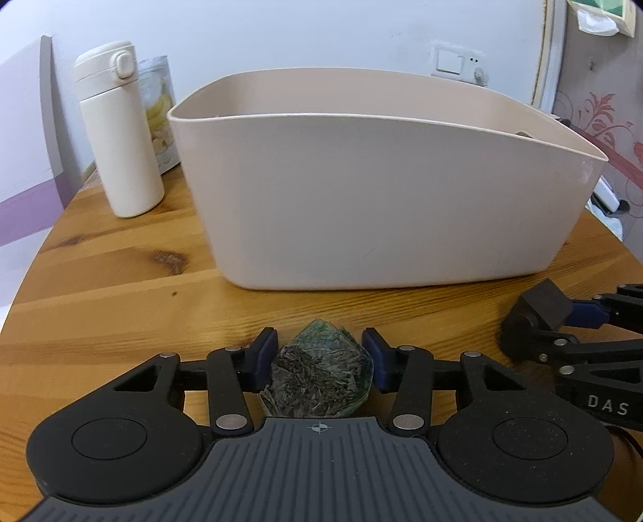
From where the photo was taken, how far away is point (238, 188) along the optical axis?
0.420ft

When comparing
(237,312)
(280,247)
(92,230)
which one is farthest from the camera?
(92,230)

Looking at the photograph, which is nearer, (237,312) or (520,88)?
(237,312)

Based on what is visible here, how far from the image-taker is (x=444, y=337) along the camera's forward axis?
0.169 m

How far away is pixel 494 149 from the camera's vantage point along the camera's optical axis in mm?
109

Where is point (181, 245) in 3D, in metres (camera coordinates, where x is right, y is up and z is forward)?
(-0.115, 0.015, 0.230)

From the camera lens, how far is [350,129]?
0.347 feet

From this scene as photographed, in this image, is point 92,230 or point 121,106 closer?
point 121,106

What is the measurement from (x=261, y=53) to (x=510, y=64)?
0.622 meters

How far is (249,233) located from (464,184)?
0.107 meters

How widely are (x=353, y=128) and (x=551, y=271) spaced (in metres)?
0.230

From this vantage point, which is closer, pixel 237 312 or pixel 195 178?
pixel 195 178

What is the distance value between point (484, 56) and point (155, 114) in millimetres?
707

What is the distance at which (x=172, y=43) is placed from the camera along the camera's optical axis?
370mm

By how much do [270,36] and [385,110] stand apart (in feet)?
1.060

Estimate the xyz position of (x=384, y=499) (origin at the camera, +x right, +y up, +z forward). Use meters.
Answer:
(0.011, -0.040, 0.038)

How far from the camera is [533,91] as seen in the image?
1.947ft

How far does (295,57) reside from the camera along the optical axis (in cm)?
45.6

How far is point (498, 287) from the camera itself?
7.74 inches

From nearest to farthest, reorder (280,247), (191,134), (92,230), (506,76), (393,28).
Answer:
1. (191,134)
2. (280,247)
3. (92,230)
4. (393,28)
5. (506,76)

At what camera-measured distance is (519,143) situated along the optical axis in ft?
0.346

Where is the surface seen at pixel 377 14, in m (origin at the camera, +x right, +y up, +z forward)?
(0.112, 0.481, 0.423)

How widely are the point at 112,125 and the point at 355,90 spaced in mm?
233
